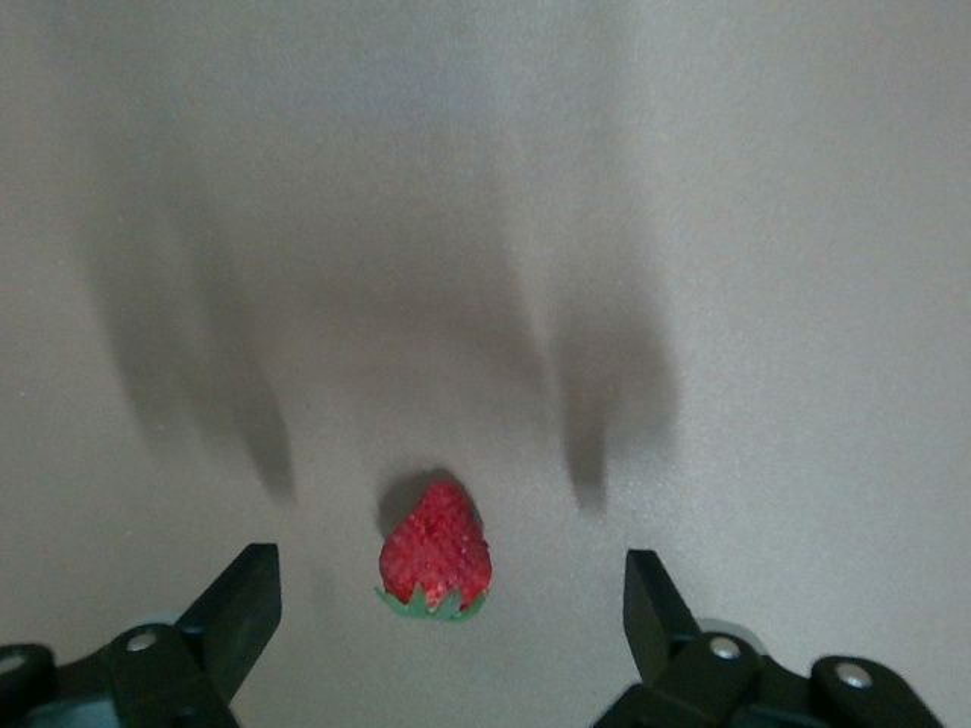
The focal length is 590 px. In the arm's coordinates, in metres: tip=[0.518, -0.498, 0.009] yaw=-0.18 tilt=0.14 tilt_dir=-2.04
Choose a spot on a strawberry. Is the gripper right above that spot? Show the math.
Strawberry: pixel (436, 567)
Where the gripper would land: (453, 592)
Gap right in the image ≈ -0.003 m
Gap up in the image ≈ 0.013 m
Image right, in the arm's axes = (cos(yaw), sin(yaw)) = (cos(-0.18), sin(-0.18)) = (0.984, -0.179)
Image up, in the arm's axes = (-sin(yaw), cos(yaw)) = (0.179, 0.984)
Move = gap right × image right + gap up × image up = -0.003 × (0.984, -0.179) + 0.013 × (0.179, 0.984) = (-0.001, 0.013) m
New position = tip + move = (0.518, -0.498) + (-0.001, 0.013) = (0.517, -0.485) m
Distance to move = √((-0.001)² + 0.013²) = 0.013 m
Lined up (within 0.02 m)? 0.013 < 0.02, so yes
